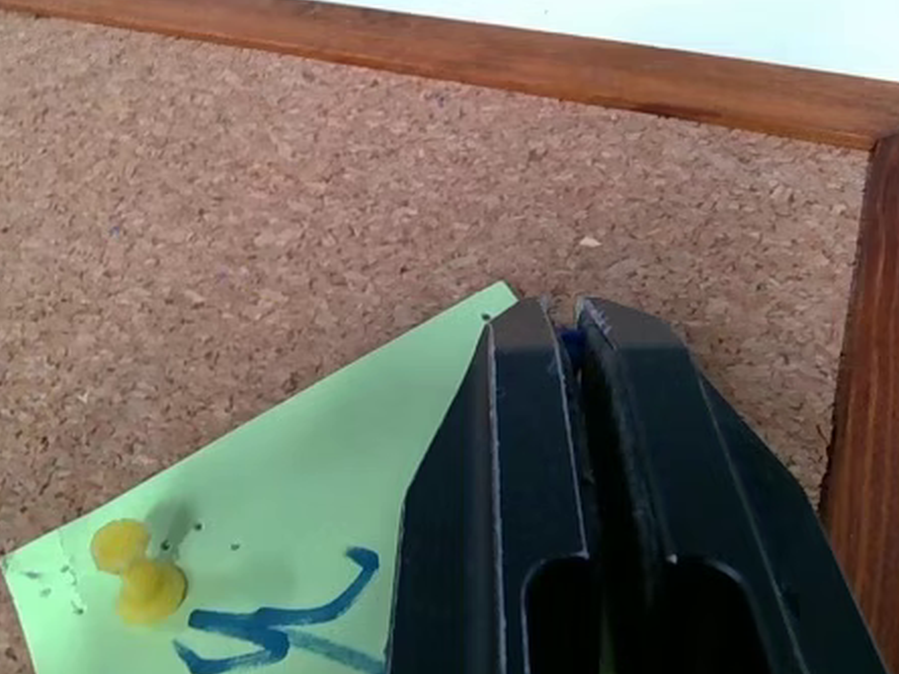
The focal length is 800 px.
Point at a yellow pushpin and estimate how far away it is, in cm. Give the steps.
Pixel: (154, 585)
Edge pixels: (118, 521), (161, 617)
Size in pixels = sqrt((161 - 118)**2 + (617 - 521)**2) = 105 px
Physical size ~ 1.2 cm
Distance = focal length * physical size / size in pixels = 800 * 1.2 / 105 = 9.1 cm
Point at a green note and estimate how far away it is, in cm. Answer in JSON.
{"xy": [262, 513], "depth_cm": 10.1}
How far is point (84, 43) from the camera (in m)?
0.180
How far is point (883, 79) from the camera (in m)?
0.149
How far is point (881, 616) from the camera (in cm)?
8.7
